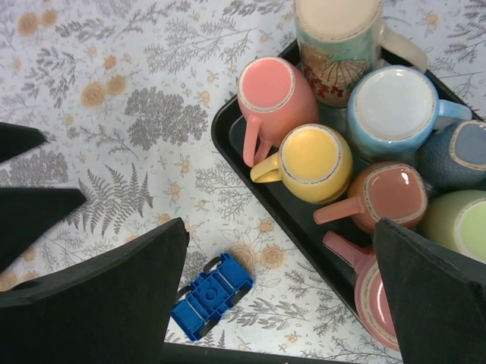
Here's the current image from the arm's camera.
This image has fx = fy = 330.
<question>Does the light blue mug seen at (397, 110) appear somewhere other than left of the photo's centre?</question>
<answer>yes</answer>
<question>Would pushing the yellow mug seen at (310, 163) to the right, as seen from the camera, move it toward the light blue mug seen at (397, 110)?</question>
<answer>yes</answer>
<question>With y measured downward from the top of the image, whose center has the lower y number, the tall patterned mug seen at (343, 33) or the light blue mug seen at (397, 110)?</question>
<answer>the tall patterned mug</answer>
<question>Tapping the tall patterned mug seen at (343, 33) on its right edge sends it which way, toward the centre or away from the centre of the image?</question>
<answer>toward the centre</answer>
